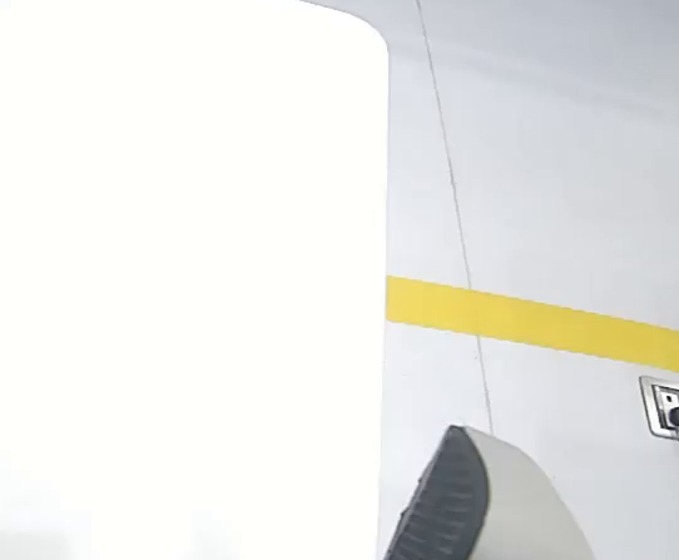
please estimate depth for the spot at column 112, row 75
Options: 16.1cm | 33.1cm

33.1cm

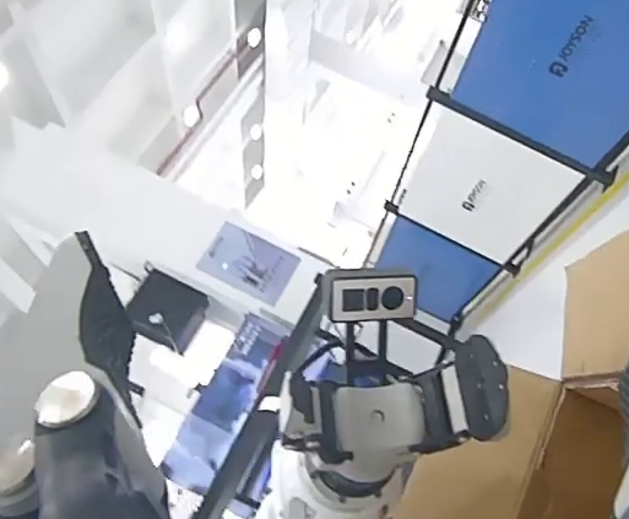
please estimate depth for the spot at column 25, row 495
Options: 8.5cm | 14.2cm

8.5cm

